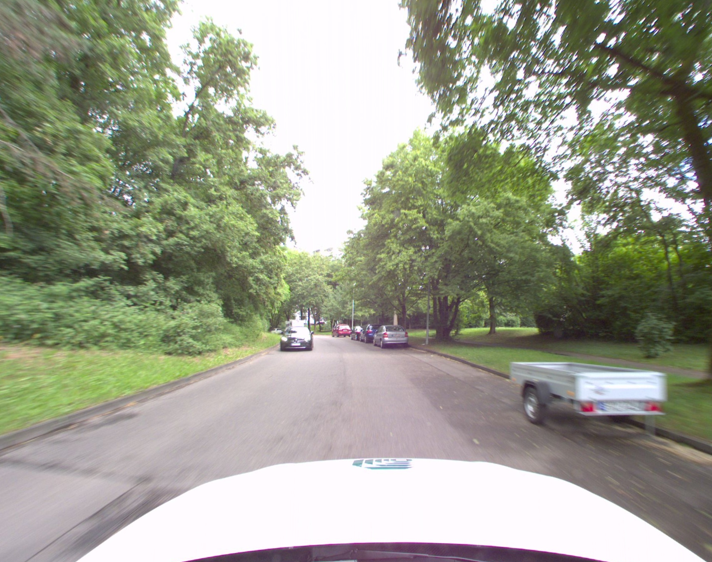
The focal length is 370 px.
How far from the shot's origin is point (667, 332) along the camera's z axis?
42.8 ft

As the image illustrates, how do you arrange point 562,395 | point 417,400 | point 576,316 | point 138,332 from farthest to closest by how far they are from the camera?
1. point 576,316
2. point 138,332
3. point 417,400
4. point 562,395

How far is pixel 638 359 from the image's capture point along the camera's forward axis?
13.6 meters

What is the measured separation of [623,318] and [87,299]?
23.4 metres

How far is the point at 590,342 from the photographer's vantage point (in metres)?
19.9

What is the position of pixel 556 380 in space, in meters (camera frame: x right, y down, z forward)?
(2.83, 1.38, 4.88)

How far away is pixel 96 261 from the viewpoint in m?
11.2

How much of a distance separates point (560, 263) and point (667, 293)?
15.7ft

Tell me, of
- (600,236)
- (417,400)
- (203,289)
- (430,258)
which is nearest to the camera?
(417,400)

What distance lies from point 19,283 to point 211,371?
5.58m

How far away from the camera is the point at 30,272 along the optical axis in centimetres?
1118

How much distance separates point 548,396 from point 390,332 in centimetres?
1673

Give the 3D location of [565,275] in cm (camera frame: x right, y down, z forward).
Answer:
(1173, -25, 1988)

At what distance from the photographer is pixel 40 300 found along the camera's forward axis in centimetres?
931

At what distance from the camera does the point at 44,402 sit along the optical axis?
606 cm

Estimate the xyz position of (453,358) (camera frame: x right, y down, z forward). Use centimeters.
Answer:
(399, 309, 1433)

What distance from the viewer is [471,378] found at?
31.4ft

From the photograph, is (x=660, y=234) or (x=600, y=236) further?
(x=600, y=236)

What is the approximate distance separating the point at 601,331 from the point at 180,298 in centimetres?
2304

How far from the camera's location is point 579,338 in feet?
74.0

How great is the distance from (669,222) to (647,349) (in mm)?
6365

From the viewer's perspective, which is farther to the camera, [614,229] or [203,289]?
[614,229]

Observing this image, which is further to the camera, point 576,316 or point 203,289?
point 576,316
